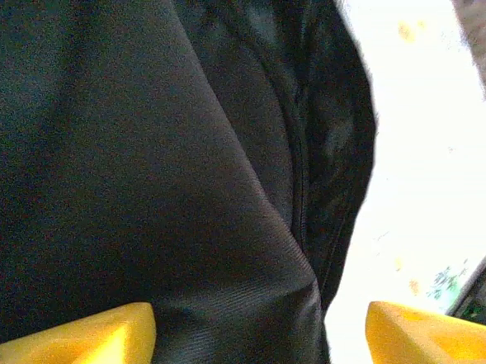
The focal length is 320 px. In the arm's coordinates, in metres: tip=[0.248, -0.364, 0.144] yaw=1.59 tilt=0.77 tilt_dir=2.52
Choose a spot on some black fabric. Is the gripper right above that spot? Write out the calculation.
Black fabric: at (181, 146)
Going straight down, the gripper lands at: (154, 276)
Gap right in the image ~ -0.018 m (measured in the arm's xy plane; from this camera angle, the point appears right of the landing spot)
Gap up in the image ~ 0.054 m
Image right, in the arm's axes = (cos(yaw), sin(yaw)) = (cos(1.59), sin(1.59)) = (-0.019, 1.000)
Image up, in the arm's axes = (-sin(yaw), cos(yaw)) = (-1.000, -0.019)
Move = gap right * image right + gap up * image up = -0.018 * (-0.019, 1.000) + 0.054 * (-1.000, -0.019) = (-0.054, -0.019) m
Goal = tip + move = (0.248, -0.364) + (-0.054, -0.019) = (0.194, -0.383) m
Distance to move = sqrt((-0.054)**2 + (-0.019)**2) = 0.057 m
Lined up (within 0.02 m)? 0.057 >= 0.02, so no
